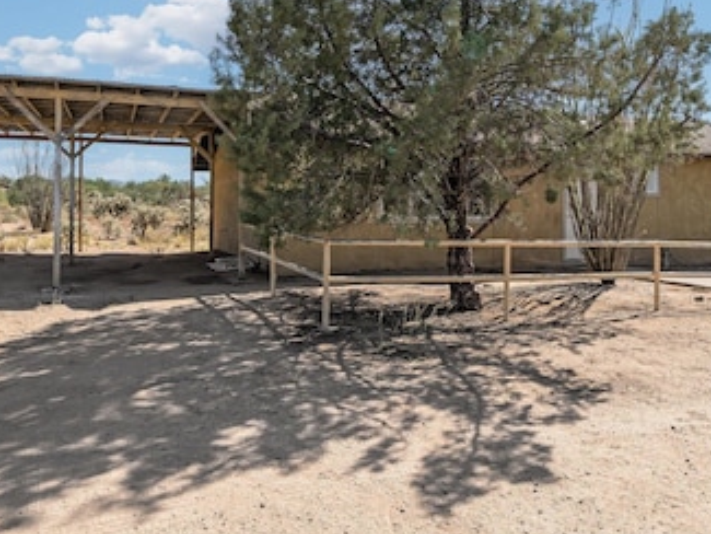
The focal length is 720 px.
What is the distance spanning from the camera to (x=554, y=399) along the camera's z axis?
6405 mm

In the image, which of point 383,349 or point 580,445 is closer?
point 580,445

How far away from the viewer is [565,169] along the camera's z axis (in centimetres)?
777

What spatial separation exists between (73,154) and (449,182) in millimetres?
12628

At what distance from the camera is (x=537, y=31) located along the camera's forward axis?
23.2 feet

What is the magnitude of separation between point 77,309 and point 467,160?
20.7ft

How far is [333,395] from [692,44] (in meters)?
5.70

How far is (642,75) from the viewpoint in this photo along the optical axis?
8.20 meters

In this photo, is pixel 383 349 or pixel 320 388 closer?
pixel 320 388

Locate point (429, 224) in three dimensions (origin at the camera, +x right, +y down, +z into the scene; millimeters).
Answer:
(845, -494, 8175)

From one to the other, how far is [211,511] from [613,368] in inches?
185

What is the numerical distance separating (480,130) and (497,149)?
398 millimetres

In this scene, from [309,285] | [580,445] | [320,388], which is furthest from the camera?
[309,285]

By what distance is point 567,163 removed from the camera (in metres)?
7.75

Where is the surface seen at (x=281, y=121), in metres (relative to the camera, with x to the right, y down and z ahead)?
(-0.81, -1.59, 7.78)

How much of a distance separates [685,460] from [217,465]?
3.15 m

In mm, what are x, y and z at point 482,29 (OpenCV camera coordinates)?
(1338, -2504, 7430)

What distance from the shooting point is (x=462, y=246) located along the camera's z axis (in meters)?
9.23

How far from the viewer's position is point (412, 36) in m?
7.85

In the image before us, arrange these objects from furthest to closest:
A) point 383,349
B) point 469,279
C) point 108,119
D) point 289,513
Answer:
1. point 108,119
2. point 469,279
3. point 383,349
4. point 289,513

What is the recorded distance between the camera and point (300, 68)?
25.0 ft

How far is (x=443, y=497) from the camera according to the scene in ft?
14.4

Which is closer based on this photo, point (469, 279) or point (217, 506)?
point (217, 506)
